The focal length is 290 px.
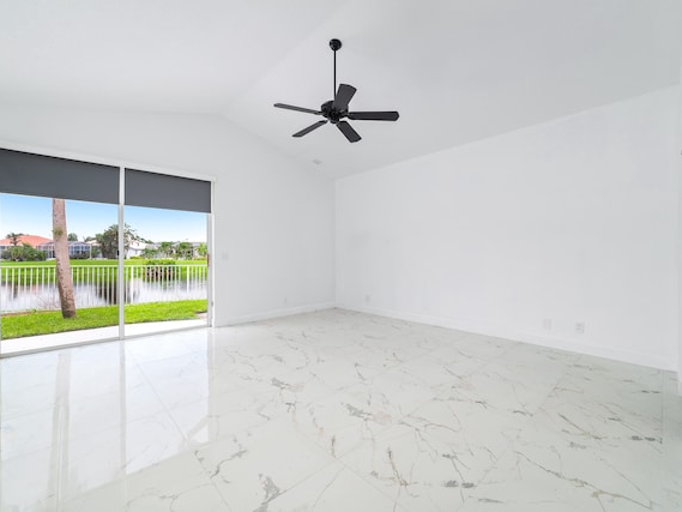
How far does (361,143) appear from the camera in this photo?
193 inches

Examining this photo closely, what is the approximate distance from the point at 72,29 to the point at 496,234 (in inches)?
196

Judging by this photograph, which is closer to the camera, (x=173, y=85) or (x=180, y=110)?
(x=173, y=85)

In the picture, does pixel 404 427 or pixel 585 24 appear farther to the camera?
pixel 585 24

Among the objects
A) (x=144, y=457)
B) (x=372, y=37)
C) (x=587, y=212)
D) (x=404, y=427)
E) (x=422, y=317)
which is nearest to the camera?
(x=144, y=457)

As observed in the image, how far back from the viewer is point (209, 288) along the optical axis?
4.70 metres

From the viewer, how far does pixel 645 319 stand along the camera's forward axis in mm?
3270

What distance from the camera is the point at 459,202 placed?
4620 mm

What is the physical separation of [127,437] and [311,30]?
12.4 ft

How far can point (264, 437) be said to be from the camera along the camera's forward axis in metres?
1.88

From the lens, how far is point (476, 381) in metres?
2.79

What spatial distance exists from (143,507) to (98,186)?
12.8ft

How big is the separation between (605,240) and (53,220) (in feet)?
24.3

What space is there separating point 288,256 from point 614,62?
4866 mm

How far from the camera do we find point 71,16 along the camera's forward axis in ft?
6.77

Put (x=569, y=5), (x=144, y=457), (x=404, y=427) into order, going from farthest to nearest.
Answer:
(x=569, y=5) → (x=404, y=427) → (x=144, y=457)

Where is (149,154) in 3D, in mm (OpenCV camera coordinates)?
(-2755, -1456, 4029)

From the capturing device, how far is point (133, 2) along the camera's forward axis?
209 centimetres

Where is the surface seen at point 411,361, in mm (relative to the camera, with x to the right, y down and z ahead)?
(762, 1161, 3280)

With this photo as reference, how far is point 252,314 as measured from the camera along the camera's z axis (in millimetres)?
5098

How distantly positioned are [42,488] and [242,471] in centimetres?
99

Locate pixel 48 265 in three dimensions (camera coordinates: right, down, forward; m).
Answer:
(-4.70, 0.15, 4.43)

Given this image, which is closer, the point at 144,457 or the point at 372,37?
the point at 144,457
